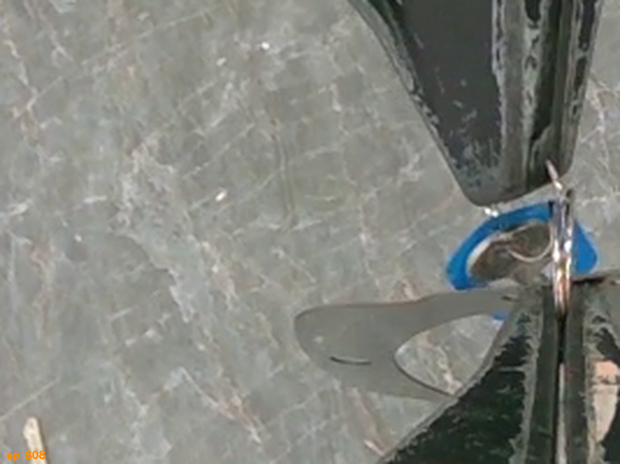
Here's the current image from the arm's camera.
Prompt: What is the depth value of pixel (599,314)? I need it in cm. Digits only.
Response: 12.9

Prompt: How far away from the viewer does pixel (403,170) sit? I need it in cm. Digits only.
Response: 46.2

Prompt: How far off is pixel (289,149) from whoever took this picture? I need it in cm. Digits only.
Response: 49.1

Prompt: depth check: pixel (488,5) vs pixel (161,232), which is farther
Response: pixel (161,232)

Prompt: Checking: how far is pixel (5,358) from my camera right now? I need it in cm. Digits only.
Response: 52.0

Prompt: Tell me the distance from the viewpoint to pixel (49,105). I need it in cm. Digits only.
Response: 55.9

